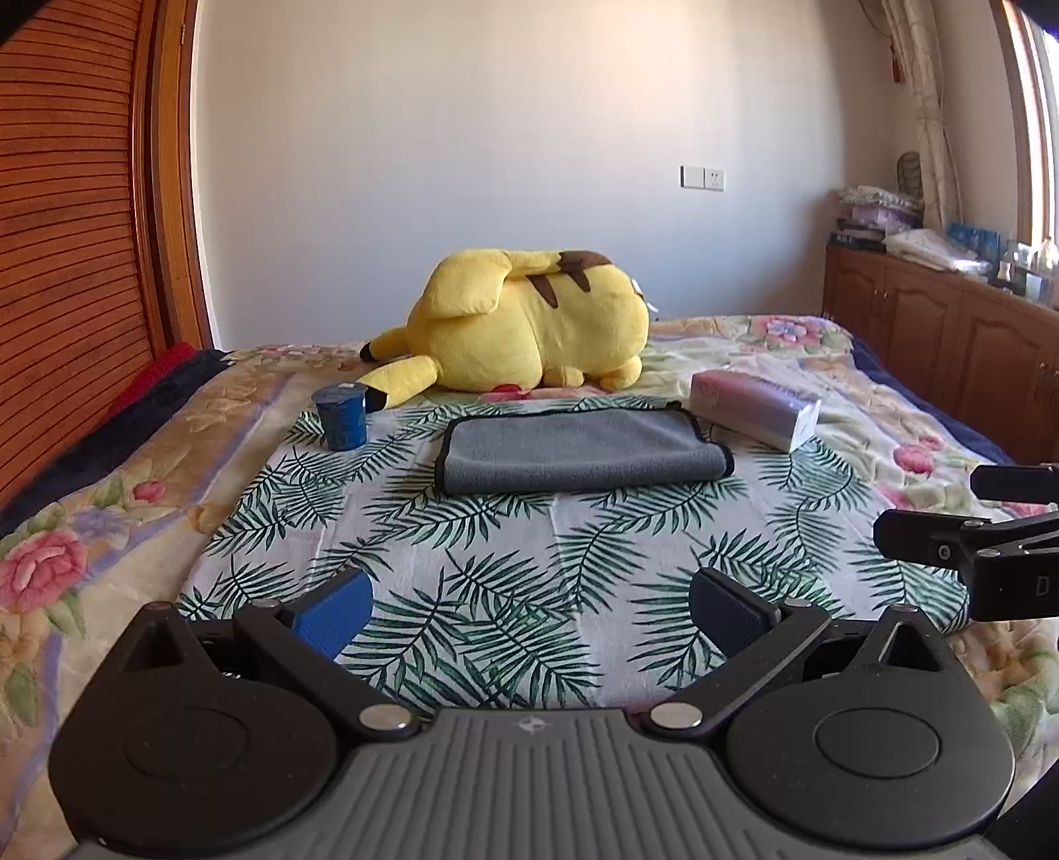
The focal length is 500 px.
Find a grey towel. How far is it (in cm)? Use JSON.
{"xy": [604, 449], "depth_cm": 50.5}
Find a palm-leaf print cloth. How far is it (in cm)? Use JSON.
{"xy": [538, 599], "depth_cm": 33.2}
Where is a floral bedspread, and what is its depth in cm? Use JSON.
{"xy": [119, 544], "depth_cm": 35.2}
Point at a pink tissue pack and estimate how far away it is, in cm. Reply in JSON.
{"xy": [755, 407], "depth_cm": 53.3}
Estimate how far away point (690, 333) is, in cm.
99.1
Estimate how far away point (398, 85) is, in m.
1.274
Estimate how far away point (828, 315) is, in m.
1.611
